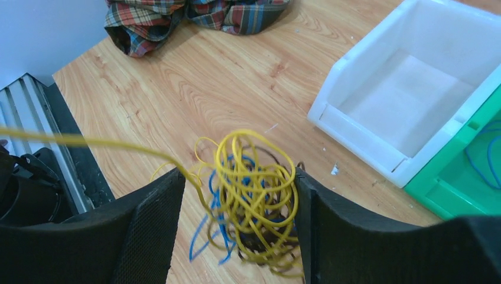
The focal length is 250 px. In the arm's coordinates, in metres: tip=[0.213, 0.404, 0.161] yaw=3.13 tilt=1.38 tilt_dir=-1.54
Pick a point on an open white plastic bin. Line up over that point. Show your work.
Open white plastic bin: at (354, 145)
Going straight down, the gripper lands at: (269, 223)
Offset right in the picture ≈ 0.095 m
Offset up in the picture ≈ 0.067 m
Picture right, in the arm's axes = (cos(yaw), sin(yaw)) = (cos(3.13), sin(3.13)) = (-1.000, 0.012)
Picture up, in the arm's axes = (-sin(yaw), cos(yaw)) = (-0.012, -1.000)
Move = offset right * picture right + offset up * picture up = 0.095 * (-1.000, 0.012) + 0.067 * (-0.012, -1.000) = (-0.096, -0.066) m
New position = tip + move = (0.213, 0.404) + (-0.096, -0.066) = (0.117, 0.338) m
Length of the move = sqrt((-0.096)^2 + (-0.066)^2) = 0.116 m
Lined up already (within 0.02 m)? 0.116 >= 0.02, so no
